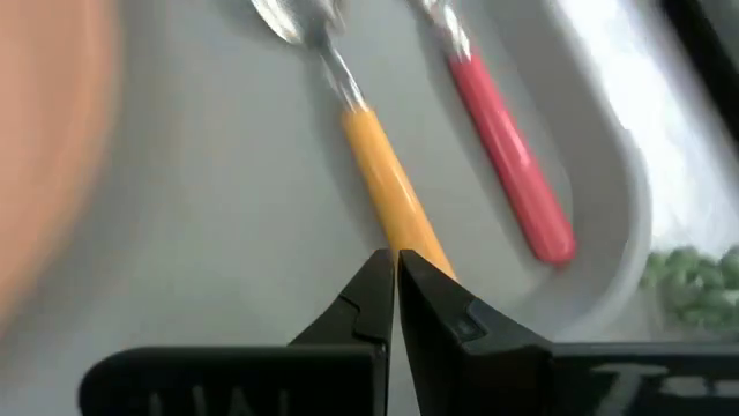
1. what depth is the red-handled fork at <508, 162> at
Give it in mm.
Roughly 180 millimetres.
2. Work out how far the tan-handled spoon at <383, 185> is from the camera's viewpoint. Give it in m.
Roughly 0.164 metres.
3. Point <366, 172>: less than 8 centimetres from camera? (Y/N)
N.
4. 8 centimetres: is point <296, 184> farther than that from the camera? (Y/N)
Y.
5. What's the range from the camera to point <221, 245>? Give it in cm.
Roughly 15.0 centimetres.
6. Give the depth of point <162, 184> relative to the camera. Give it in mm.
Roughly 145 millimetres.
